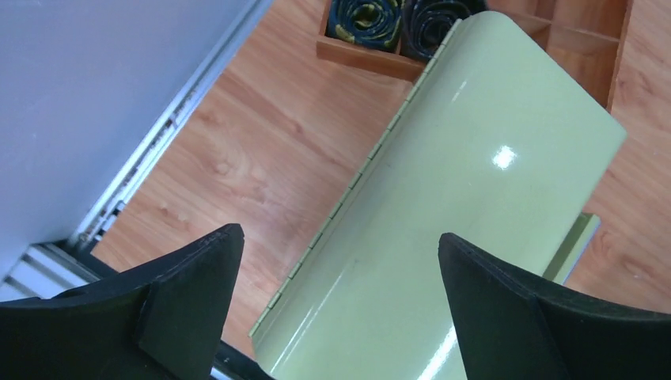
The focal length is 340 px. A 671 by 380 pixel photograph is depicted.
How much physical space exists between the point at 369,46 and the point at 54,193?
36.7cm

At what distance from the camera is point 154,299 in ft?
0.264

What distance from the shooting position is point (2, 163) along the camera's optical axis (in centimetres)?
28.1

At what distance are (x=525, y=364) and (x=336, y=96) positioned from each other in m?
0.374

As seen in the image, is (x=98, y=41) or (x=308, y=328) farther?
(x=98, y=41)

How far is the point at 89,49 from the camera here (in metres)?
0.283

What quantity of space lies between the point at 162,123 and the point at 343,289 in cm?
35.4

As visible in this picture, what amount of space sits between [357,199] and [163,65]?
0.983ft

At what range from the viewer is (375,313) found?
0.225 m

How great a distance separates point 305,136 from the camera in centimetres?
41.1

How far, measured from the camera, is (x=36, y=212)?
0.349 meters

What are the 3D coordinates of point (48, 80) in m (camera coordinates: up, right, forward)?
(0.090, -0.233, 0.268)

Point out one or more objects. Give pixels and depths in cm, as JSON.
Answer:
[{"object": "lid", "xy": [475, 199], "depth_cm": 22.8}]

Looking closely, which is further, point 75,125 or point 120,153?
point 120,153

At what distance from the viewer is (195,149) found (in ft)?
1.314

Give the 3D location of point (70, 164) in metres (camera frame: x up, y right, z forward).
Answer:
(0.030, -0.279, 0.348)

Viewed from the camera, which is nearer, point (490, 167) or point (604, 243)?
point (490, 167)

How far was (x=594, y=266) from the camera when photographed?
435 mm
